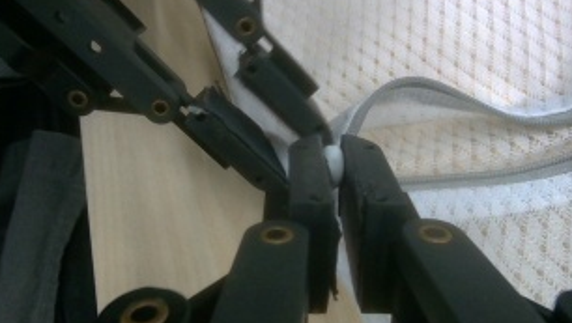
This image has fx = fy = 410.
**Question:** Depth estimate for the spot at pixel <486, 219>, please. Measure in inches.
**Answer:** Along the camera's viewing axis, the spot at pixel <486, 219> is 5.3 inches out.

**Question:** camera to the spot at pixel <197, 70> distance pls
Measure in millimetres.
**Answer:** The range from the camera to the spot at pixel <197, 70> is 179 millimetres.

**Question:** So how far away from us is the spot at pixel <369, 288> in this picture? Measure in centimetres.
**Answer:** The spot at pixel <369, 288> sits 7.4 centimetres from the camera.

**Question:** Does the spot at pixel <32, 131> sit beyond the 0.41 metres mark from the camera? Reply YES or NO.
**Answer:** NO

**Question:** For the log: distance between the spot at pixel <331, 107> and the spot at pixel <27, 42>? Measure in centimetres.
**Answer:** A string stretched from the spot at pixel <331, 107> to the spot at pixel <27, 42> would measure 10.2 centimetres.

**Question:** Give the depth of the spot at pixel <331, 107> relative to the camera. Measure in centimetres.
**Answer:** In camera coordinates, the spot at pixel <331, 107> has a depth of 15.8 centimetres.

